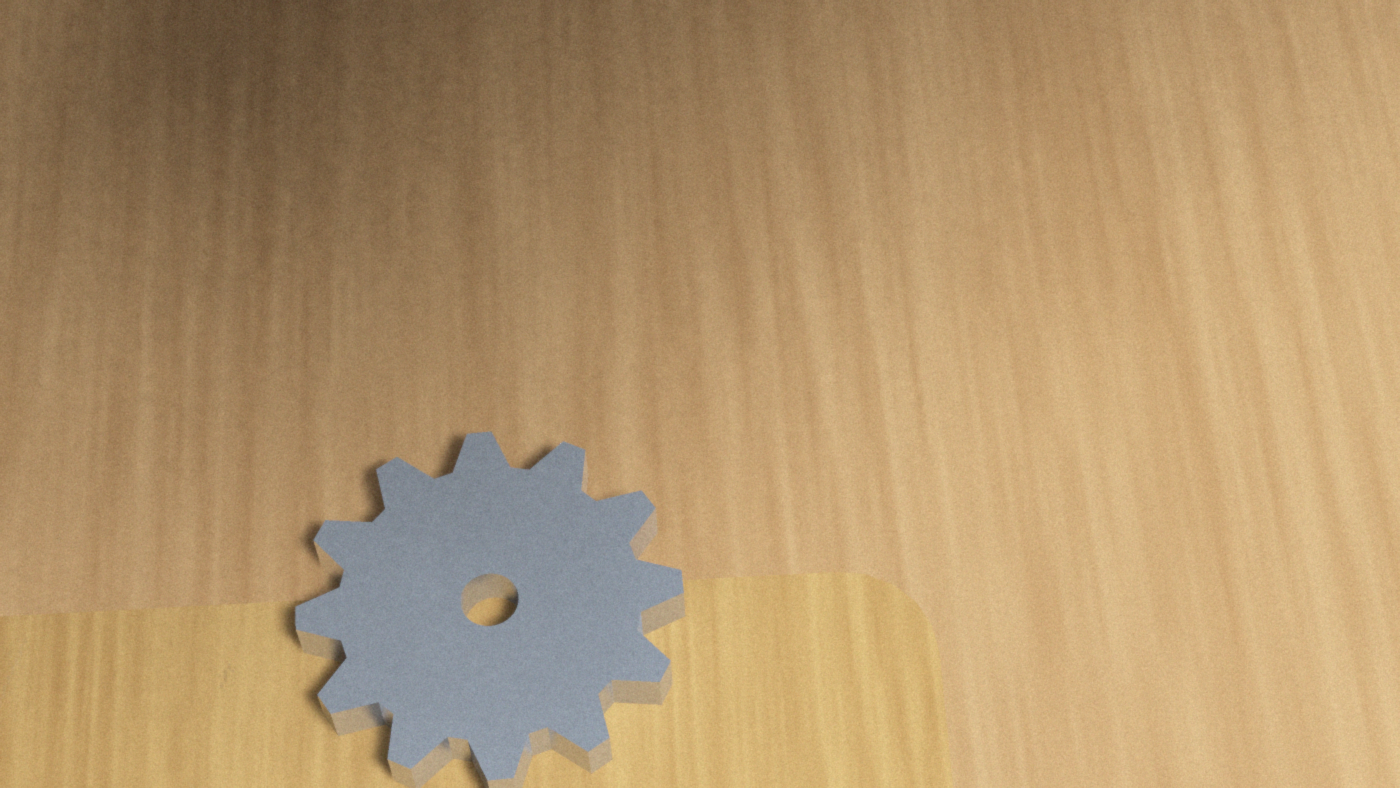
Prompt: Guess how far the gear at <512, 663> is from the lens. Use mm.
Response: 356 millimeters

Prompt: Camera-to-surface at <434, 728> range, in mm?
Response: 352 millimeters

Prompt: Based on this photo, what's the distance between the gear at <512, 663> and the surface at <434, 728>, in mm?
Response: 13 millimeters

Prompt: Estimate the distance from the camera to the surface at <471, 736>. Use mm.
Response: 351 millimeters

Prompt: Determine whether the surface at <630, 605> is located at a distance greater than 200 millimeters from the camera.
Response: Yes

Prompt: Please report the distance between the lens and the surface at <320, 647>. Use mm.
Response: 362 millimeters

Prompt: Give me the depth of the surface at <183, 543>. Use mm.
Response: 375 millimeters

